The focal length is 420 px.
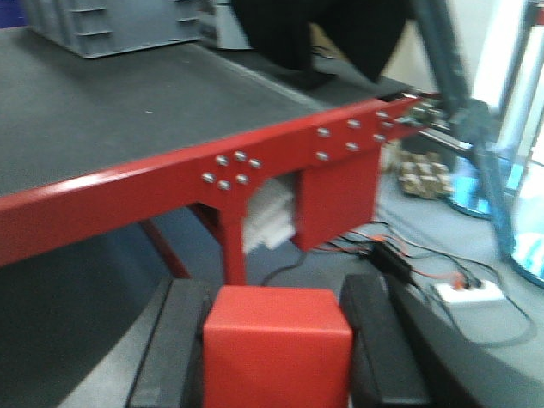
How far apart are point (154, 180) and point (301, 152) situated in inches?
11.41

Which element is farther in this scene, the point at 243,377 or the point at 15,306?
the point at 15,306

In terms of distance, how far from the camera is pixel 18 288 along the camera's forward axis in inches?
83.75

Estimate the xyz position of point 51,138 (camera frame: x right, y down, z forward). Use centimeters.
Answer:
(-39.3, -11.7, 76.2)

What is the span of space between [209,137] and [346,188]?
0.373 metres

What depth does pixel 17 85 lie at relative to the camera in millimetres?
954

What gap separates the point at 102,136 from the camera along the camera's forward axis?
775mm

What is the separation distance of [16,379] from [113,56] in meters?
1.314

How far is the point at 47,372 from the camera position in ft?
5.469

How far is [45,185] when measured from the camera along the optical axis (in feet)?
2.074

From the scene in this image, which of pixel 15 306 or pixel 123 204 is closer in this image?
pixel 123 204

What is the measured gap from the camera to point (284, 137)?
2.594 feet

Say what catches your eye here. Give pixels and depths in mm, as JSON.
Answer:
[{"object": "magnetic block", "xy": [276, 345], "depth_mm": 95}, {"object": "table", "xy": [109, 199], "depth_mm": 666}]

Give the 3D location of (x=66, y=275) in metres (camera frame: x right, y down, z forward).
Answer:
(-1.055, 0.366, 2.222)

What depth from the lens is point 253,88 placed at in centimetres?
97.6

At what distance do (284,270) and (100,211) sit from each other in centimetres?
156.2

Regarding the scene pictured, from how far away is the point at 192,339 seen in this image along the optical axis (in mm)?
89

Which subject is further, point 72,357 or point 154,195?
point 72,357
